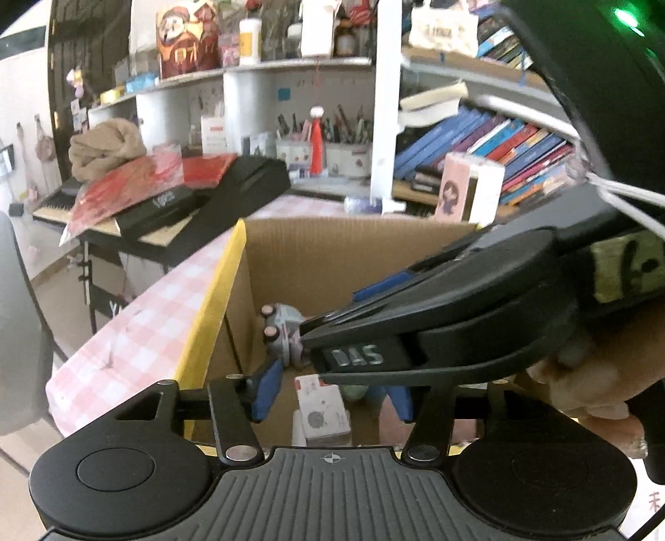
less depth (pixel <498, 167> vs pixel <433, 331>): Pixel <433, 331>
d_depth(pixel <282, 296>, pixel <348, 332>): 24 centimeters
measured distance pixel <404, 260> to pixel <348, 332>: 23 centimeters
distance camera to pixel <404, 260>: 30 centimeters
